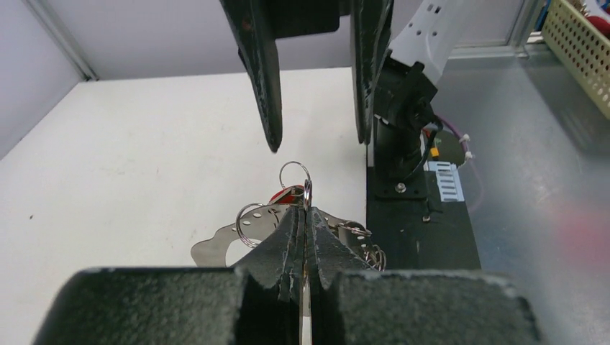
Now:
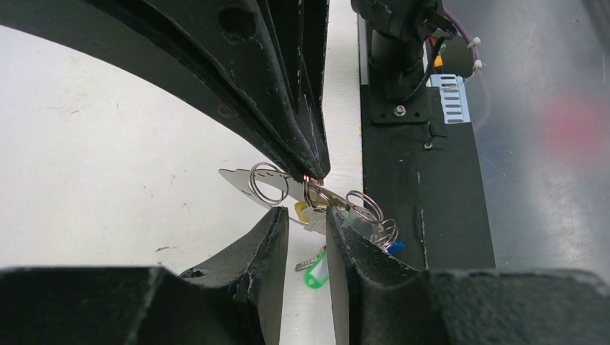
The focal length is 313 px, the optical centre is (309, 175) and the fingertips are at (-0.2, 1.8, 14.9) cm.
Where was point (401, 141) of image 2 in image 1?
[402, 214]
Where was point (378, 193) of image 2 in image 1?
[381, 256]
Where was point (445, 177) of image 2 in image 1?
[442, 246]
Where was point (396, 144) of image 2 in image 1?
[397, 217]
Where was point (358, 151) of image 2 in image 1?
[363, 220]
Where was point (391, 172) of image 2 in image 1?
[393, 240]
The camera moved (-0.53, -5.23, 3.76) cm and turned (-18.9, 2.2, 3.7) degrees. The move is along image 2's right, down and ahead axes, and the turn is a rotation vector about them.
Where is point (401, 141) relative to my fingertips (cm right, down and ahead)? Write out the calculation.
In image 1: (402, 214)
Lens distortion: small
Corrected for the turn = (402, 214) rotated by (18.9, -2.2, -3.7) degrees = (389, 104)
Parallax in y = 104 - 141 = -37 px
Pixels from centre = 104 - 175 = -71 px
Depth = (focal length · move down - pixels from centre · move ahead) / parallax = (313 · (-5.23) - (-71) · 3.76) / (-37) = (-1636.99 - (-266.96)) / (-37) = -1370.03 / (-37) = 37.0 cm
Right of the camera = (x - centre x) · depth / focal length = (401 - 309) · 37.0 / 313 = 10.9 cm
Down from the camera = (y - centre y) · depth / focal length = (141 - 175) · 37.0 / 313 = -4.0 cm
Offset = (right, down, depth) - fingertips = (10.9, -4.0, 37.0) - (-0.2, 1.8, 14.9) = (11.1, -5.8, 22.1) cm
Would closing now pinch that exact spot? no
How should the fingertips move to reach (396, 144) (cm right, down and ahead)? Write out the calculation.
In image 1: (397, 217)
Lens distortion: small
Corrected for the turn = (397, 217) rotated by (18.9, -2.2, -3.7) degrees = (384, 107)
Parallax in y = 107 - 144 = -37 px
Pixels from centre = 107 - 175 = -68 px
Depth = (focal length · move down - pixels from centre · move ahead) / parallax = (313 · (-5.23) - (-68) · 3.76) / (-37) = (-1636.99 - (-255.68)) / (-37) = -1381.31 / (-37) = 37.3 cm
Right of the camera = (x - centre x) · depth / focal length = (396 - 309) · 37.3 / 313 = 10.4 cm
Down from the camera = (y - centre y) · depth / focal length = (144 - 175) · 37.3 / 313 = -3.7 cm
Offset = (right, down, depth) - fingertips = (10.4, -3.7, 37.3) - (-0.2, 1.8, 14.9) = (10.6, -5.5, 22.4) cm
Would closing now pinch that exact spot? no
